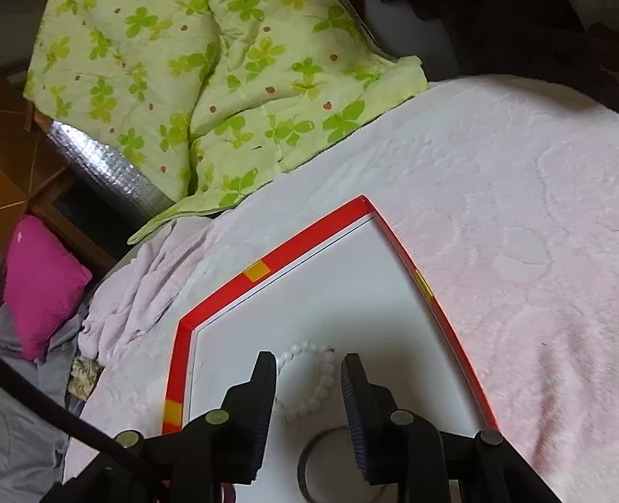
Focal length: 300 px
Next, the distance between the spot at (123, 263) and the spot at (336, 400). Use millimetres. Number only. 697
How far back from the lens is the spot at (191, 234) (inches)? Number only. 23
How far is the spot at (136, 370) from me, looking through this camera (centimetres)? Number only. 42
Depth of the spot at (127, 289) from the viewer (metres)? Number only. 0.53
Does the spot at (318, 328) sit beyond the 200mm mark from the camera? yep
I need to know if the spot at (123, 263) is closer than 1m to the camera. yep
